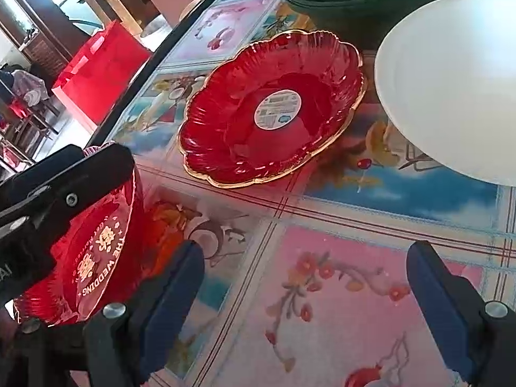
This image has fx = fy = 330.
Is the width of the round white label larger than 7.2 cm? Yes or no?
No
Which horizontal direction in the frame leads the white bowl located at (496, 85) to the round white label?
left
